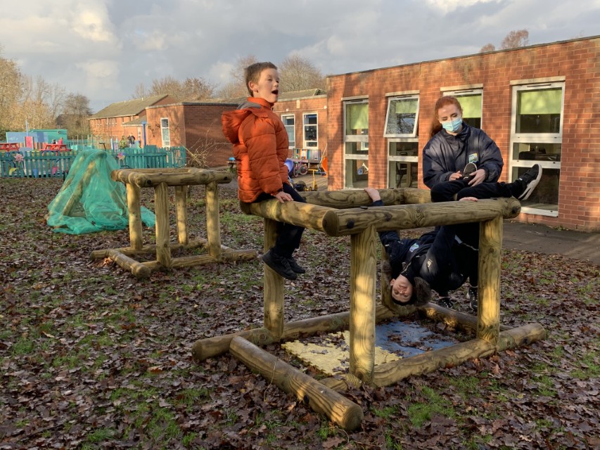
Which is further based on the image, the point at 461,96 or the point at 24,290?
the point at 461,96

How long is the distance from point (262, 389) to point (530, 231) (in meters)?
8.72

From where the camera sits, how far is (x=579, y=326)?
5.50 m

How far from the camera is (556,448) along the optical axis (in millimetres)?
3258

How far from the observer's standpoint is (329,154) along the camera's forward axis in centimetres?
1683

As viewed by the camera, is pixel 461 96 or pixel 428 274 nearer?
pixel 428 274

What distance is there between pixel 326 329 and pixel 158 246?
138 inches

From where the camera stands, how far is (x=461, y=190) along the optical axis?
466 cm

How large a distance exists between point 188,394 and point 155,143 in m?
32.4

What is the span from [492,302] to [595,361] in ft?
3.36

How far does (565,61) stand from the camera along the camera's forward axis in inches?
422

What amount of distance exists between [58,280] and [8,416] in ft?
12.3

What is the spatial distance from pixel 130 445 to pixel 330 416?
1301 mm

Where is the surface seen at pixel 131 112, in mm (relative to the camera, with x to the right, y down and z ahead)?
(-18098, -12103, 56156)

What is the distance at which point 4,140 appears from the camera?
134 feet

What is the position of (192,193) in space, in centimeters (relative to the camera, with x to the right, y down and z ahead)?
(-369, -110, 1794)

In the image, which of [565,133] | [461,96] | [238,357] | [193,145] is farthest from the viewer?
[193,145]

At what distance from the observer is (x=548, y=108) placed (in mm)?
11180

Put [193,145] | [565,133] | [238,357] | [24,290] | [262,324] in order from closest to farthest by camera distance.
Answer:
1. [238,357]
2. [262,324]
3. [24,290]
4. [565,133]
5. [193,145]

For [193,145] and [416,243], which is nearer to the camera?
[416,243]

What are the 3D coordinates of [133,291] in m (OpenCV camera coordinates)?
(-2.15, 0.86, 6.77)

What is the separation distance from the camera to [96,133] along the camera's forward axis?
2226 inches

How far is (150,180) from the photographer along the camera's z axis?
7516 mm
